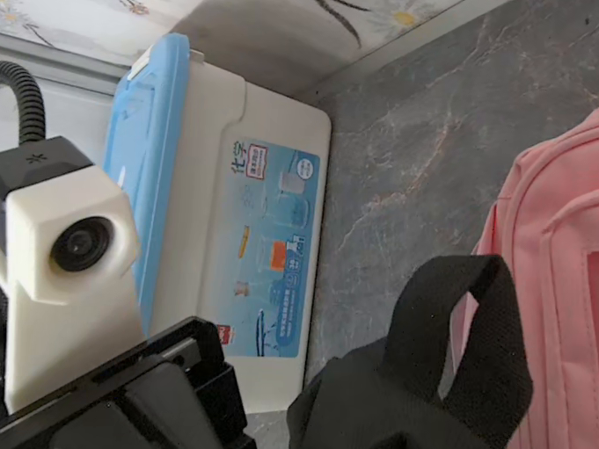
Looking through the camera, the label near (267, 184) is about 56.9 cm away.
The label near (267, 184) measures 9.5 cm across.
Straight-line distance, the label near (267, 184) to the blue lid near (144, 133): 12.2 cm.
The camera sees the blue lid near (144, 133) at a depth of 53.1 cm.
